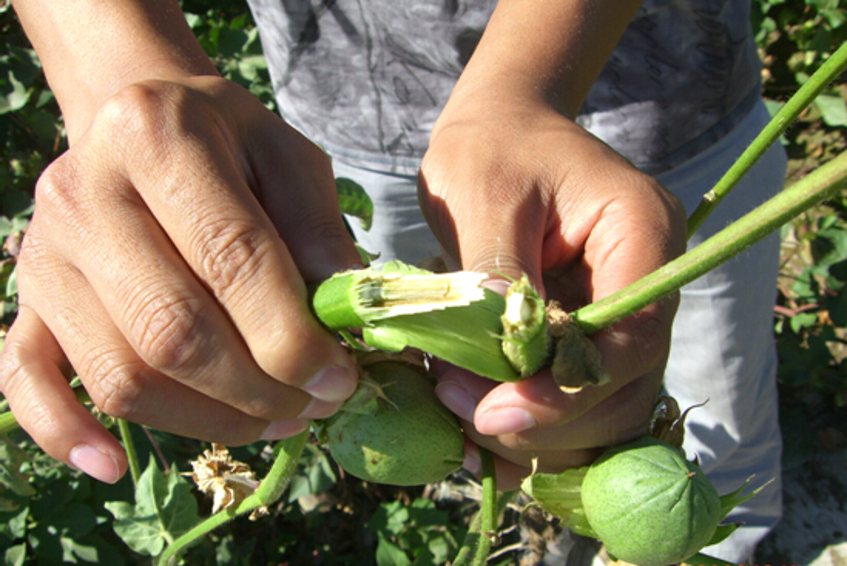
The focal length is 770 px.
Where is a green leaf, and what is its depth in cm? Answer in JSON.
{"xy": [155, 511], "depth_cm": 24.2}
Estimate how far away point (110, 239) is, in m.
0.166
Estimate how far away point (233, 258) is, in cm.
16.5
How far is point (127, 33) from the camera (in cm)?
20.1
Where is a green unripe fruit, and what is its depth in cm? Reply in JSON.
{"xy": [398, 432], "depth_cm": 19.1}
